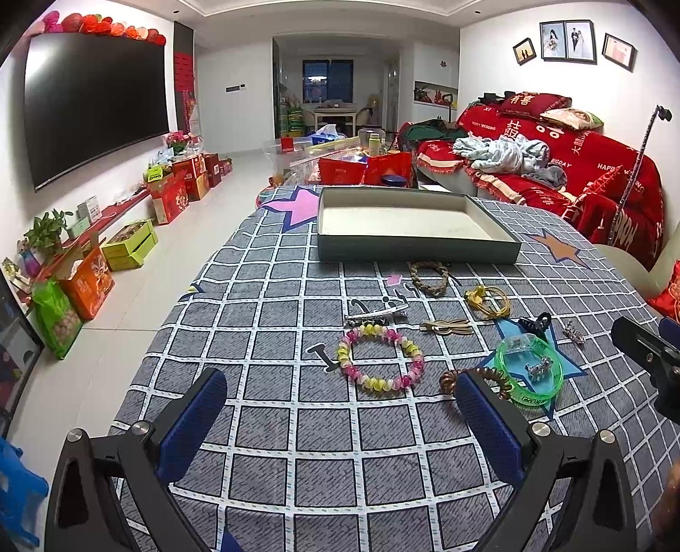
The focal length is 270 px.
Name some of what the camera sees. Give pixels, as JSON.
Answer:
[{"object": "bead bracelet", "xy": [380, 357]}]

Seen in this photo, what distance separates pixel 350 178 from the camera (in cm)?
85.9

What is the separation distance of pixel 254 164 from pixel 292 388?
3864 mm

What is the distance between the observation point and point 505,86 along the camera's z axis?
196.8cm

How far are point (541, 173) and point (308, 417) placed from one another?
6.153 ft

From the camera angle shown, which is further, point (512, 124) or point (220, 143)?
point (220, 143)

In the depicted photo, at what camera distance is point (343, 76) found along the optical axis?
16.114 ft

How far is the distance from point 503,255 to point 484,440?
330 mm

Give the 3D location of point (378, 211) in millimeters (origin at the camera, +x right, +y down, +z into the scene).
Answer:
(67, -115, 474)

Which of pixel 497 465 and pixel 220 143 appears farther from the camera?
pixel 220 143

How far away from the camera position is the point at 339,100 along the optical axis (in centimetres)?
523.5

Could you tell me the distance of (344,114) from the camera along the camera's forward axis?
5.090m

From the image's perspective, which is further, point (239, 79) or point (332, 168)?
point (239, 79)

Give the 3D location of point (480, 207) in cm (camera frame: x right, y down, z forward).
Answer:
(25.4, -12.7, 44.1)

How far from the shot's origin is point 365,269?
0.323m

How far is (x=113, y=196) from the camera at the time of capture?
1.599 metres

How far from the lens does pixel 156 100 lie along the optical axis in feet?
6.033

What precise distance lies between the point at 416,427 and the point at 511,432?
12.0 centimetres
